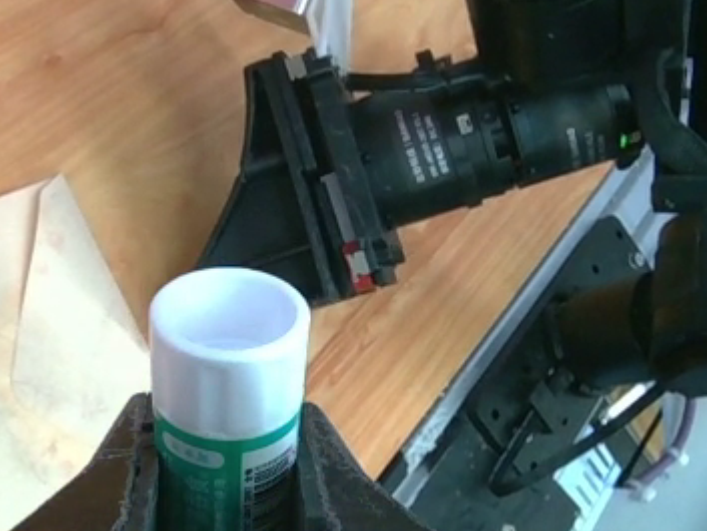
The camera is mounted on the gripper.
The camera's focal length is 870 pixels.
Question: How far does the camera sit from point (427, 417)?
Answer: Roughly 47.9 cm.

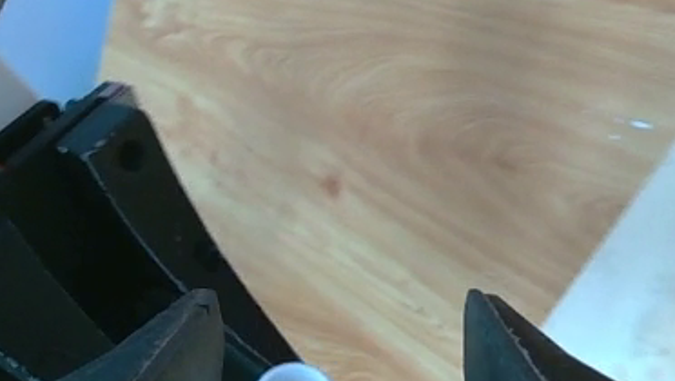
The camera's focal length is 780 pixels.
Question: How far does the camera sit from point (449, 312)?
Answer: Roughly 40.6 cm.

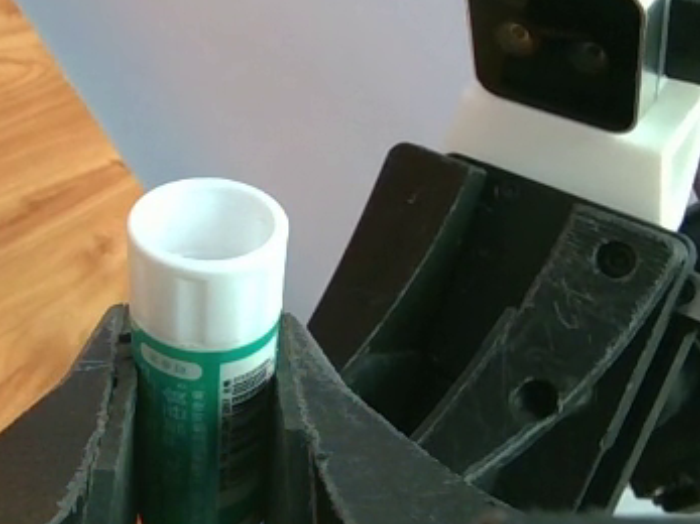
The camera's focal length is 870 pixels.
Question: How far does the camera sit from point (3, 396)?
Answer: Roughly 52.3 cm.

